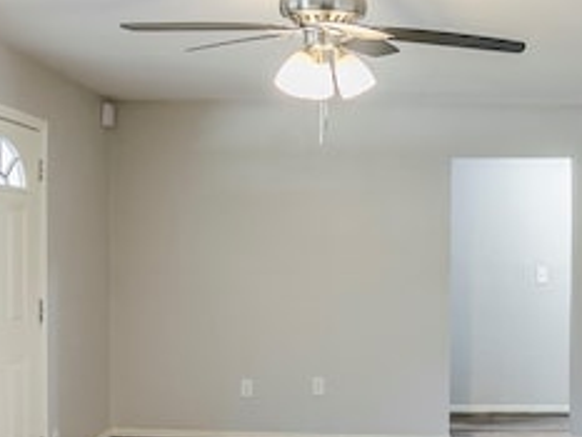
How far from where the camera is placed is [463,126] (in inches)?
194

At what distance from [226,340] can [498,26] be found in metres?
2.93

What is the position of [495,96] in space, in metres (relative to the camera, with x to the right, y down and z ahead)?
(1.38, -0.80, 4.64)

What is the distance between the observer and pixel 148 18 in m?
3.30

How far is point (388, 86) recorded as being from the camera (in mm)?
4499

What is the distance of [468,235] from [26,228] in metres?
3.44

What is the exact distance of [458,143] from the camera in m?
4.93

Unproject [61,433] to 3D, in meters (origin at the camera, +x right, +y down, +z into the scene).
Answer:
(-1.38, 1.33, 4.38)

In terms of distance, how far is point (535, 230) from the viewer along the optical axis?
5743 millimetres

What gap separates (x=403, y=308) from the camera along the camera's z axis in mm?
4923

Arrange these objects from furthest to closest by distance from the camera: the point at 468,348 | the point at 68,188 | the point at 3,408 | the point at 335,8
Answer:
the point at 468,348 > the point at 68,188 > the point at 3,408 > the point at 335,8

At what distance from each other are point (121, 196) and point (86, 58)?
138 centimetres

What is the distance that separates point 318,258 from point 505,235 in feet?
5.85

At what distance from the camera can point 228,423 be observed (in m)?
5.04

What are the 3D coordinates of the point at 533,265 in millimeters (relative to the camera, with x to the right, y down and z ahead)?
(2063, 408, 5743)

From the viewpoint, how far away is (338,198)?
5.03m

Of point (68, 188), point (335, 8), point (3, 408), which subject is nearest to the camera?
point (335, 8)

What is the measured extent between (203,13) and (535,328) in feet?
13.0

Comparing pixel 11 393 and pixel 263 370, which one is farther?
pixel 263 370

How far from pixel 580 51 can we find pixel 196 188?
277 centimetres

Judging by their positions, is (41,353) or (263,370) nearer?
(41,353)

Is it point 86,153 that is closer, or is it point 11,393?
point 11,393

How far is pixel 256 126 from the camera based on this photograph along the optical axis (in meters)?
5.12
